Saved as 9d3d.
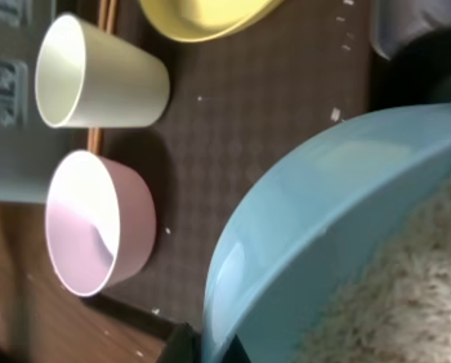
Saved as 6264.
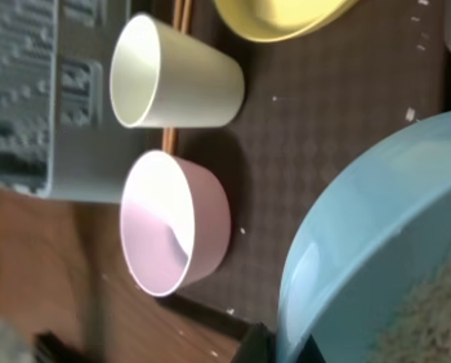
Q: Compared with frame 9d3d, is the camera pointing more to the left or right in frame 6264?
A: left
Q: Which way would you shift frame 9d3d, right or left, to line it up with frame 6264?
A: right
